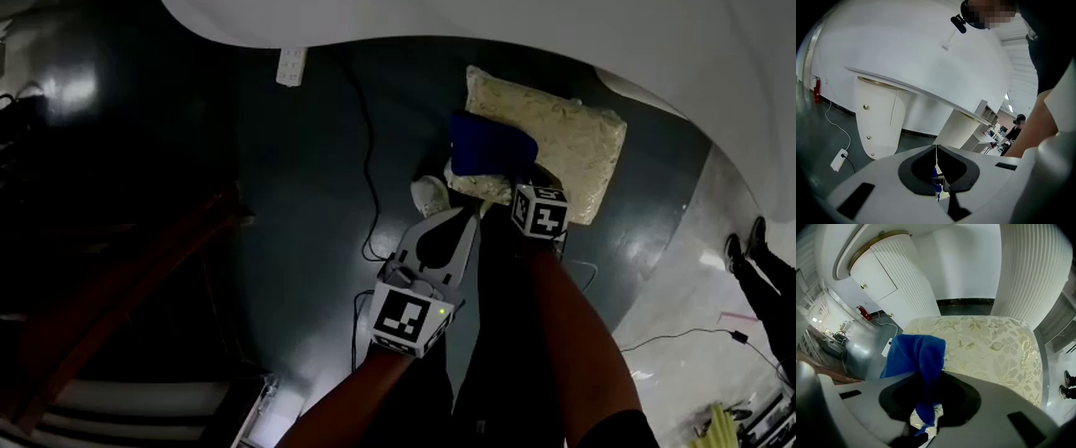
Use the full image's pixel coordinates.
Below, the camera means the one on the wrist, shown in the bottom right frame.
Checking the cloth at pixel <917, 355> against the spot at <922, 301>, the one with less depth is the cloth at pixel <917, 355>.
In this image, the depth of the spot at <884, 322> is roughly 43.0in.
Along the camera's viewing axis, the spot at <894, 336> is 33.5in out.
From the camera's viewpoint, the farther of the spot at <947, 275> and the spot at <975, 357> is the spot at <947, 275>.
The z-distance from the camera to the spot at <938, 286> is 26.2in.
